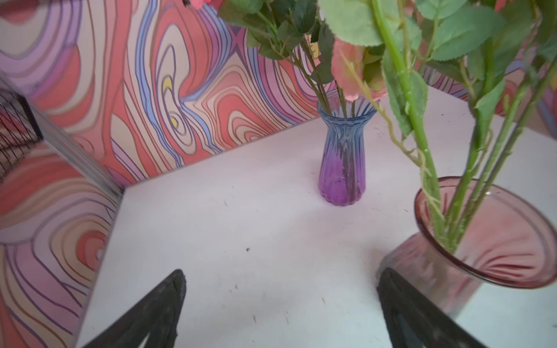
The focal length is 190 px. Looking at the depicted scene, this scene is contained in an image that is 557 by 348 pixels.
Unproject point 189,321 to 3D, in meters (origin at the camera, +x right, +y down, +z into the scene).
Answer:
(-0.164, 0.253, 0.349)

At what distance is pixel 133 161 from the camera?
24.68 inches

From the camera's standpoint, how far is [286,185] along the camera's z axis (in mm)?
520

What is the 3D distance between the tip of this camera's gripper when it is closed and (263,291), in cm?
31.2

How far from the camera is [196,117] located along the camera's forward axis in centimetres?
61.1

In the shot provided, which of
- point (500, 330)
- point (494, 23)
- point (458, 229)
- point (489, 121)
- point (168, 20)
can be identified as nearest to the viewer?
point (494, 23)

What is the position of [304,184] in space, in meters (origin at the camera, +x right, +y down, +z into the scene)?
(0.062, 0.033, 0.511)

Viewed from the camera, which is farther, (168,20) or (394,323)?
(168,20)

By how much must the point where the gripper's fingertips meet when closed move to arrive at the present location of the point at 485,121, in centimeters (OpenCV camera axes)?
(16.6, -8.8, 6.2)

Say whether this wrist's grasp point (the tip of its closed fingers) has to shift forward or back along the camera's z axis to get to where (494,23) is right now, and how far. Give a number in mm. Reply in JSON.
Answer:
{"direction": "forward", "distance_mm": 33}

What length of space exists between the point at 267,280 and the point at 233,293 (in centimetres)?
6.8

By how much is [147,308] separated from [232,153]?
608 millimetres

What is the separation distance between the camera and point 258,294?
35.9 cm

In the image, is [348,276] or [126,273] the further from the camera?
[126,273]

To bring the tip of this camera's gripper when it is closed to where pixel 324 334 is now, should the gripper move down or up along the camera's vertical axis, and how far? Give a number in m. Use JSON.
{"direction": "down", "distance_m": 0.189}

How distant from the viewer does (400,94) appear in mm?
112

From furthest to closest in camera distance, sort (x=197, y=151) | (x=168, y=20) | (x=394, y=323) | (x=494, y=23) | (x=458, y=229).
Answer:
(x=197, y=151)
(x=168, y=20)
(x=458, y=229)
(x=494, y=23)
(x=394, y=323)

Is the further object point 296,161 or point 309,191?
point 296,161

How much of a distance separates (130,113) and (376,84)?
2.102ft

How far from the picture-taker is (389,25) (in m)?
0.10

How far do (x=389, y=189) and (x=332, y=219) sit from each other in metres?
0.15

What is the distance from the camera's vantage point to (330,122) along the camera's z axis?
314 mm

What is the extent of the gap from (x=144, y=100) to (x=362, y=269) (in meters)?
0.67

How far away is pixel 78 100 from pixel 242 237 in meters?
0.53

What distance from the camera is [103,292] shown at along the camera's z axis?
0.41 meters

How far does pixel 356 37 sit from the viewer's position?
9.9 cm

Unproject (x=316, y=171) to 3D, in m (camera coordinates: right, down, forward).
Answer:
(0.099, 0.001, 0.535)
